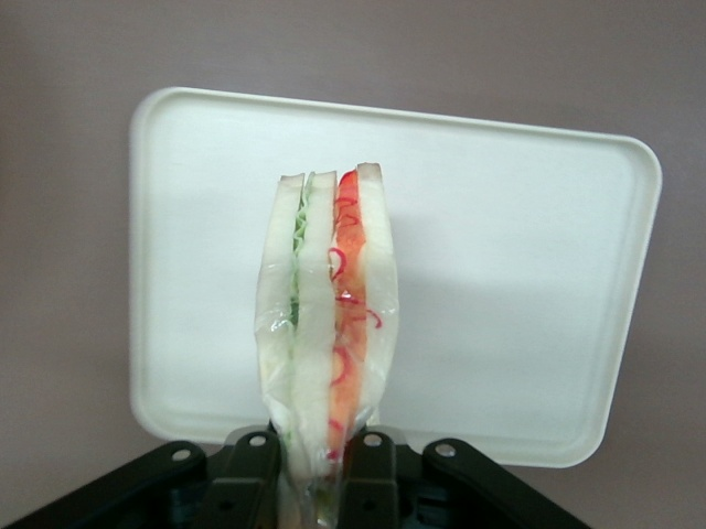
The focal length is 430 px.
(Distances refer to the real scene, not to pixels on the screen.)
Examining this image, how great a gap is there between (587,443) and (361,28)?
37.3 centimetres

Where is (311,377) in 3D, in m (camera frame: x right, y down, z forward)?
(-0.013, 0.032, 0.127)

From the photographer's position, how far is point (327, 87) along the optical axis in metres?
0.304

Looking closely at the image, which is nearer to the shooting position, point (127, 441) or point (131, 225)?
point (131, 225)

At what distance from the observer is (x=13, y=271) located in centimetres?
32.4

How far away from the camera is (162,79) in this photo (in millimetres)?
301

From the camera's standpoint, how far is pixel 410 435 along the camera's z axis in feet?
1.160

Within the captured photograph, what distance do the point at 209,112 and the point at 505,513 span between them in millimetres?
302

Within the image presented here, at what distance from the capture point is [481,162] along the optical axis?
31.4 cm

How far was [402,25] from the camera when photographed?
0.297 metres

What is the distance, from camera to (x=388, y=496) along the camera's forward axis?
3.45 inches

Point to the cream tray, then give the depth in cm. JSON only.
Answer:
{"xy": [519, 288], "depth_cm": 33.2}

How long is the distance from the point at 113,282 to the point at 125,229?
0.140ft

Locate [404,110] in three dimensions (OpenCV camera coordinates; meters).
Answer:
(0.035, -0.115, 0.307)

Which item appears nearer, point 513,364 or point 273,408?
point 273,408

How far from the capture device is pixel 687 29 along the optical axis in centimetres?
30.0

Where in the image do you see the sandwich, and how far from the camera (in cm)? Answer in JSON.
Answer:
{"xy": [325, 321], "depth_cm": 13.8}

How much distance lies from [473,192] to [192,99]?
0.700 feet

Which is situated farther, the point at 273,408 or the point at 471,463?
the point at 273,408
